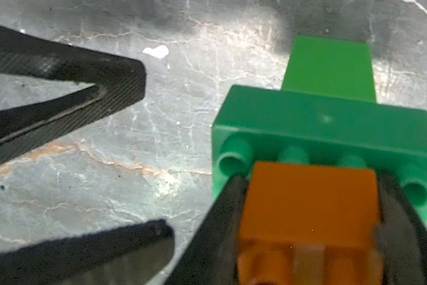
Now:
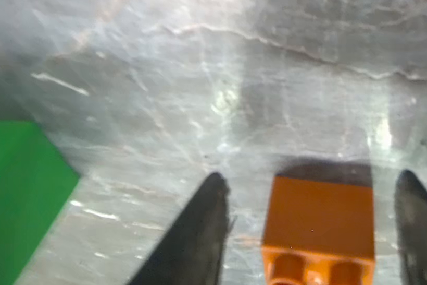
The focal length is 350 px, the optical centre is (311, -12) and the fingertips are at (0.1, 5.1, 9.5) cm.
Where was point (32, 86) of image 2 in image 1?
[393, 8]
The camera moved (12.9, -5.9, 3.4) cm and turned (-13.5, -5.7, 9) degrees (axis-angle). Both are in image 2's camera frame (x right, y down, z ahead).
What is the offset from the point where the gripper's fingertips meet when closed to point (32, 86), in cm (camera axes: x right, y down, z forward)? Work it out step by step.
Same point in image 1: (393, 8)
Lens distortion: small
Without the rotation = (393, 8) rotated by (13.5, 5.7, -9) degrees = (428, -92)
Parallax in x = 428 − 32 = 396 px
Pixels from centre = 428 − 311 = 117 px
Depth = (focal length × move right − pixels from centre × move ahead) / parallax = (350 × 12.9 − 117 × 3.4) / 396 = (4515 − 397.8) / 396 = 4117.2 / 396 = 10.4 cm
Right of the camera ≈ -8.3 cm
Down from the camera ≈ 2.7 cm
From the fingertips = (right, down, depth) − fingertips = (-8.3, 2.7, 10.4) − (0.1, 5.1, 9.5) = (-8.4, -2.4, 0.9) cm
Would the fingertips close on that exact spot? no
